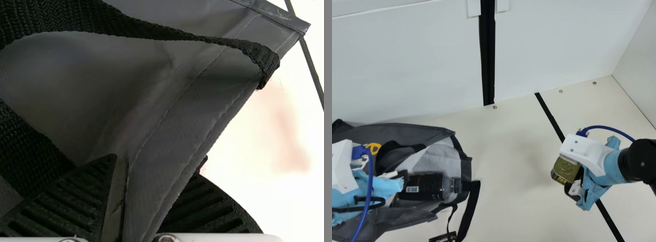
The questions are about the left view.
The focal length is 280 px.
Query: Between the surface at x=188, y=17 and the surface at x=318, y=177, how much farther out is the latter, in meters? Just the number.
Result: 0.19
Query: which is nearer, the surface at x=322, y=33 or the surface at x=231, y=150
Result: surface at x=231, y=150
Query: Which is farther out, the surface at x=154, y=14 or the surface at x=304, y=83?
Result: surface at x=304, y=83
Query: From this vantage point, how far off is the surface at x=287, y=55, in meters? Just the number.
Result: 0.50
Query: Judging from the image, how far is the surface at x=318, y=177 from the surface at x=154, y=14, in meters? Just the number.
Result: 0.37
